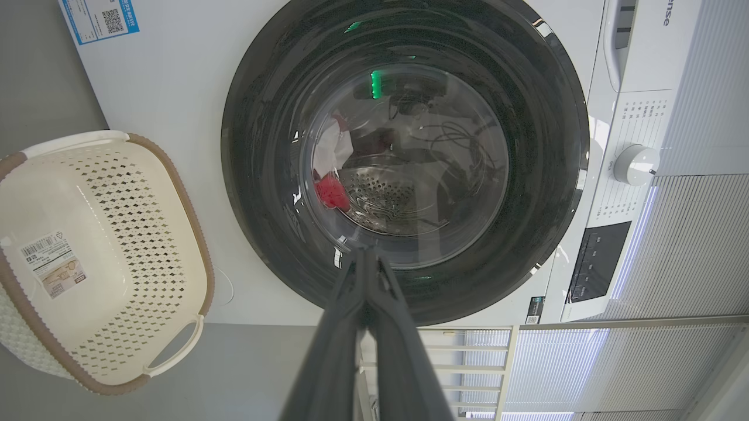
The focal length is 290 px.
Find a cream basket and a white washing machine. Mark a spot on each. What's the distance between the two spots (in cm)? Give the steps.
Cream basket: pixel (94, 256), depth: about 39.3 cm
White washing machine: pixel (175, 88), depth: about 36.8 cm
Difference in the image plane: about 26.8 cm
Depth difference = 39.3 - 36.8 = 2.5 cm
Straight-line distance = sqrt(difference in the image plane^2 + depth difference^2) = sqrt(26.8^2 + 2.5^2) = 26.9 cm
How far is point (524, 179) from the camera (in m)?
0.359
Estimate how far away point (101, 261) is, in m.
0.402
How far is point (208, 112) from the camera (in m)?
0.378
